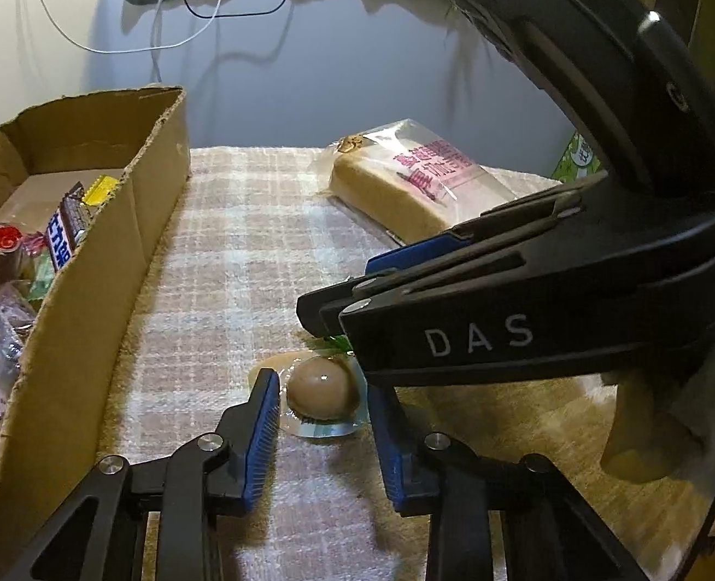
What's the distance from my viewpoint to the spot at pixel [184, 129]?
16.4 centimeters.
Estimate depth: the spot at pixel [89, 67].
32.1 centimeters.
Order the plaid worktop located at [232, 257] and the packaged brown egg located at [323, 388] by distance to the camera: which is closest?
The packaged brown egg.
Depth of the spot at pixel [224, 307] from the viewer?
14.5 centimeters.
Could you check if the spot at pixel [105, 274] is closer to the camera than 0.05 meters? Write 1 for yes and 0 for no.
0
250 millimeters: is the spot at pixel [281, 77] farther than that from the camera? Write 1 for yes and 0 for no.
1
